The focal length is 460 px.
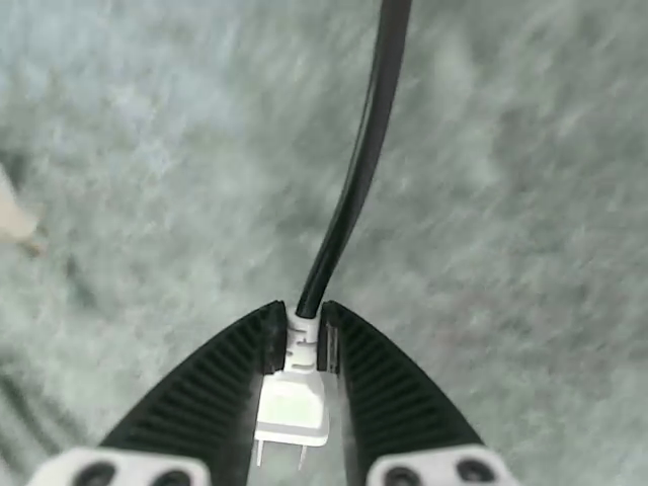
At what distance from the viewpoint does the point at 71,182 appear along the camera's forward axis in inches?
4.85

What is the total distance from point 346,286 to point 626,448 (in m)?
0.115

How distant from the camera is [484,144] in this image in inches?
4.57

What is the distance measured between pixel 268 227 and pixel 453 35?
6.6 centimetres

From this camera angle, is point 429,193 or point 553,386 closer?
point 429,193

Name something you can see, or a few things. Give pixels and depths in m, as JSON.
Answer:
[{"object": "plug", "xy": [292, 406], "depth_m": 0.130}]

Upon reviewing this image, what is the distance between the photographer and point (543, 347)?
141 mm

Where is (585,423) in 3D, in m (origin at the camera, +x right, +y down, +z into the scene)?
(0.084, 0.060, 0.153)

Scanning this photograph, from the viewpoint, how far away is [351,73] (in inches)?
4.32

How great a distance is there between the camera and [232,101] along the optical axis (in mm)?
113

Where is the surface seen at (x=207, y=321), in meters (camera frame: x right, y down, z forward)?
(-0.039, 0.024, 0.140)

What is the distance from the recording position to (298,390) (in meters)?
0.129

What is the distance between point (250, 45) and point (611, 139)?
9.2 cm

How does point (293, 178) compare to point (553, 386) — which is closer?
point (293, 178)

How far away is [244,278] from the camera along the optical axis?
13.4 centimetres

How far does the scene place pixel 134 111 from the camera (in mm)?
115

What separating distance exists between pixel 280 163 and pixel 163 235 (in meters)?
0.040

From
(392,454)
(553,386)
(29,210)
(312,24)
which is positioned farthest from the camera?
(553,386)
